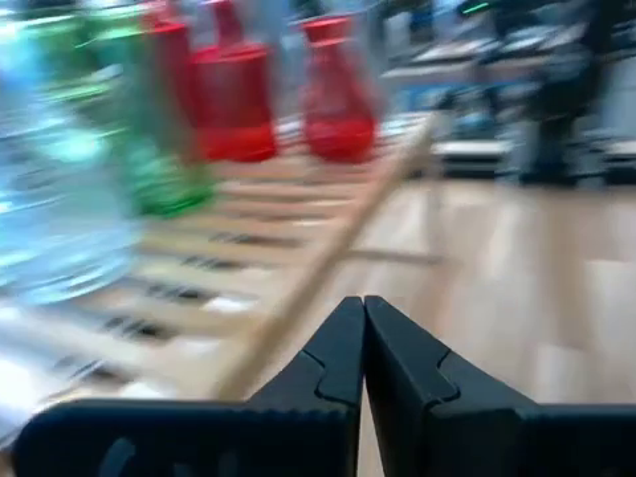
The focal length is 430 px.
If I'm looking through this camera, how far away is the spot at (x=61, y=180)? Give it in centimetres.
Around 20.1 cm.
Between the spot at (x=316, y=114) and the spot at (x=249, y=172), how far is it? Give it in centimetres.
I get 7.4 cm.
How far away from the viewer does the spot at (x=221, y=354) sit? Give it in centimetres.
Approximately 16.5 cm.
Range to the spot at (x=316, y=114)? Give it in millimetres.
It's 315 mm away.
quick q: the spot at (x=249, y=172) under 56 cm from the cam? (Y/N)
Y
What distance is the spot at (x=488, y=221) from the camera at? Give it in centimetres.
I'd say 55.7 cm.
